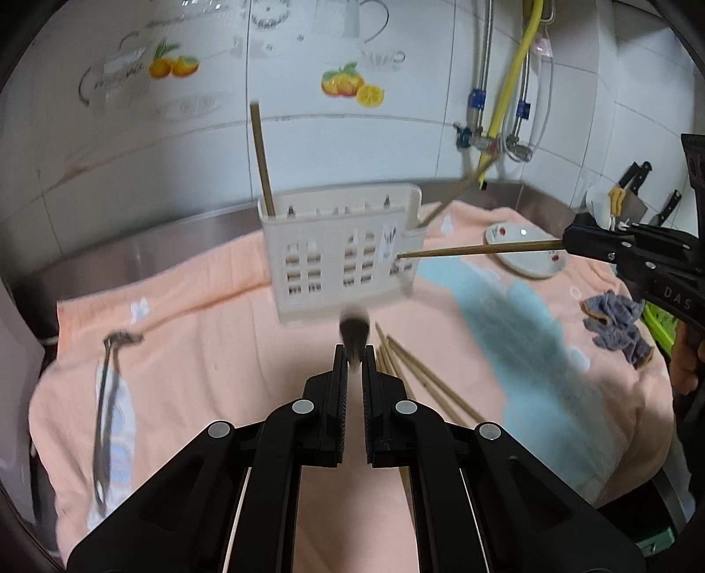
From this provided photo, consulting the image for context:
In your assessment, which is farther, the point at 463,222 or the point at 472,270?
the point at 463,222

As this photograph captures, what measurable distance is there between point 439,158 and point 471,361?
0.360 metres

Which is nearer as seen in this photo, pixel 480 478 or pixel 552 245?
pixel 480 478

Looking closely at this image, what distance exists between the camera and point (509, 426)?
226 mm

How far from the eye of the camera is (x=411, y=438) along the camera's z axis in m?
0.066

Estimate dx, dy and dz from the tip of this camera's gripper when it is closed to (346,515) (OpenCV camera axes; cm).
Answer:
(-0.7, 15.3, 3.0)

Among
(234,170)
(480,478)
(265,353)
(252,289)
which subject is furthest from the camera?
(252,289)

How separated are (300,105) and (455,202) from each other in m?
0.338

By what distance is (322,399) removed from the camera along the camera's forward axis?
0.274 ft

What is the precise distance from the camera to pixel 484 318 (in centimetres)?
35.3

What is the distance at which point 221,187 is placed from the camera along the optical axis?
1.038ft

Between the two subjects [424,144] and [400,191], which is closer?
[400,191]

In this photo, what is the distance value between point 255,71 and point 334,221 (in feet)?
0.743

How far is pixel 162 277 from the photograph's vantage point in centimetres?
30.6

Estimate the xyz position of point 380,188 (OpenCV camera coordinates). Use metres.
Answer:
(0.032, -0.120, 0.323)

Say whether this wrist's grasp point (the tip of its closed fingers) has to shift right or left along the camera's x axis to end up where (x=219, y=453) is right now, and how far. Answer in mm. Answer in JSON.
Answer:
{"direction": "left", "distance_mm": 33}

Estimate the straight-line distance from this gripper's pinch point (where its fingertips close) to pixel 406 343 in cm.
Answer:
19.7

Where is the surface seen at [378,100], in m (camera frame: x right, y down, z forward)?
(0.035, -0.273, 0.335)

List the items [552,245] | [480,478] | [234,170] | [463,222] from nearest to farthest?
1. [480,478]
2. [552,245]
3. [234,170]
4. [463,222]

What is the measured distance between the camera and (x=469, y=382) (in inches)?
10.69

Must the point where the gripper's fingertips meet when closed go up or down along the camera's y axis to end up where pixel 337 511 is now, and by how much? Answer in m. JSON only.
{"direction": "down", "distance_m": 0.150}

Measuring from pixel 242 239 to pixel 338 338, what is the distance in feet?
0.593

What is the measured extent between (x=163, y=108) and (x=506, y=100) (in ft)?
1.863

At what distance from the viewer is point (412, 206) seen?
1.120 feet

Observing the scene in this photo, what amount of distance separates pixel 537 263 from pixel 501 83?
38.5cm

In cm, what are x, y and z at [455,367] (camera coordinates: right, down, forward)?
(11.6, 9.5, 28.8)

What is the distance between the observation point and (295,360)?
0.284 meters
